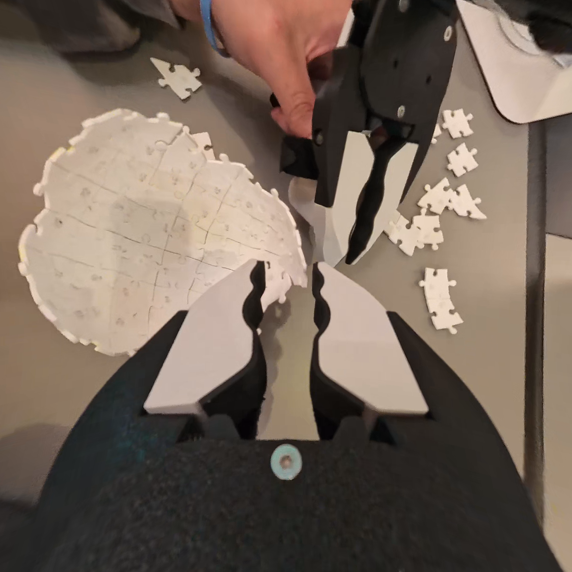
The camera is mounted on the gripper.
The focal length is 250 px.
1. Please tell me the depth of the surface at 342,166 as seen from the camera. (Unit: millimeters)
About 143 mm
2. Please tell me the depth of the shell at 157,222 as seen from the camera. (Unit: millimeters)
About 163 mm
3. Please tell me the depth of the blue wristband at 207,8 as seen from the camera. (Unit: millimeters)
About 155 mm
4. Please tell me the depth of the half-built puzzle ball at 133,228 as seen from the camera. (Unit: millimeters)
About 155 mm
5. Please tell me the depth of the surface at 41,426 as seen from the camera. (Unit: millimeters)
About 184 mm
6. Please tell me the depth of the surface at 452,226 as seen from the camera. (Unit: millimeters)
About 255 mm
